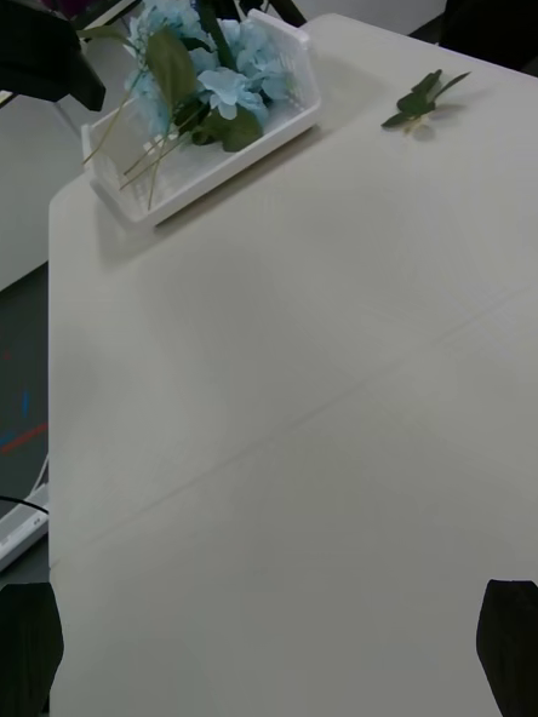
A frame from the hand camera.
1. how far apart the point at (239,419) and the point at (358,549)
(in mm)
about 168 mm
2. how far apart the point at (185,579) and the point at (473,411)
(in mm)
about 265 mm
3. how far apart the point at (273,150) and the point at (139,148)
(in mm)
about 293 mm
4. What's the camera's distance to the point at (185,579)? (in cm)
about 38.4 cm
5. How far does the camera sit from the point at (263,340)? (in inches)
about 20.0 in
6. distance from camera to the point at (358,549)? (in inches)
about 13.5 in
